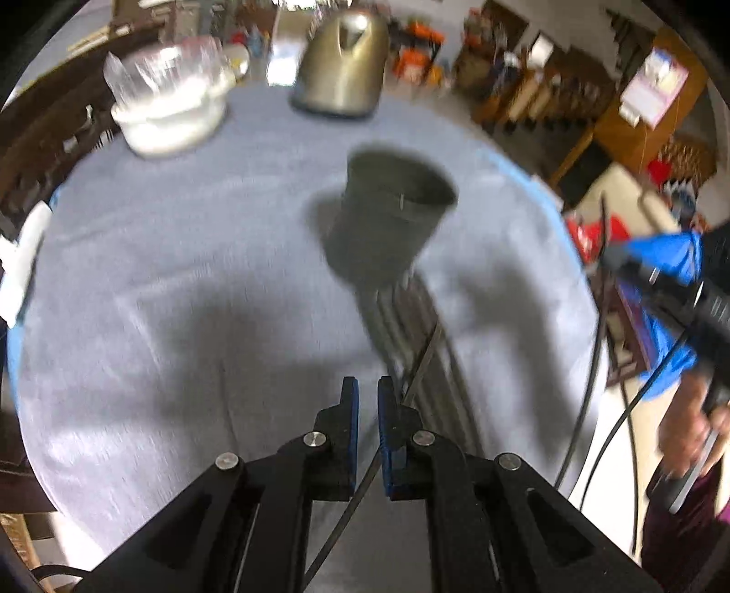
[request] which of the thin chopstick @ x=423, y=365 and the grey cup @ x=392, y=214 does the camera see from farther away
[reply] thin chopstick
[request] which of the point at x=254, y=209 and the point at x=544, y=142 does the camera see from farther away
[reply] point at x=544, y=142
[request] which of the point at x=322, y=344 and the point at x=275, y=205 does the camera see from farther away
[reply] point at x=275, y=205
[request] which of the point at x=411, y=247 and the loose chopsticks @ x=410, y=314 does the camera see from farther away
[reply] loose chopsticks @ x=410, y=314
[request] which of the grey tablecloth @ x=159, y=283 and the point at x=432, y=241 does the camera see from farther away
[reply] point at x=432, y=241
